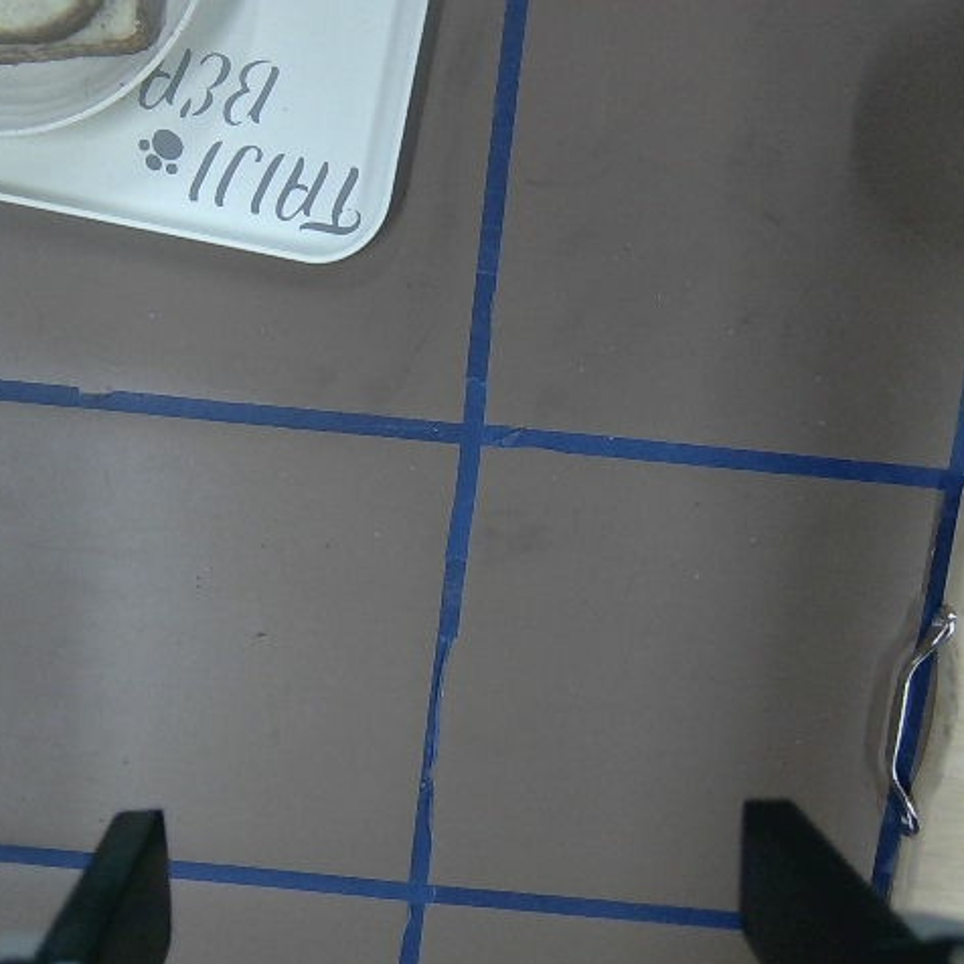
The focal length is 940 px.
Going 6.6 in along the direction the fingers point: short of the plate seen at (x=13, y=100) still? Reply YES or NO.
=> YES
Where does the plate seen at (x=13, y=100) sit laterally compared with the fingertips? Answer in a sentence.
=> The left-right offset of the plate seen at (x=13, y=100) with respect to the end effector is 7.2 in left.
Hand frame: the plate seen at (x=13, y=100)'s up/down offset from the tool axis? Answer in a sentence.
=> The up/down offset of the plate seen at (x=13, y=100) from the tool axis, in the gripper's frame, is 8.0 in up.
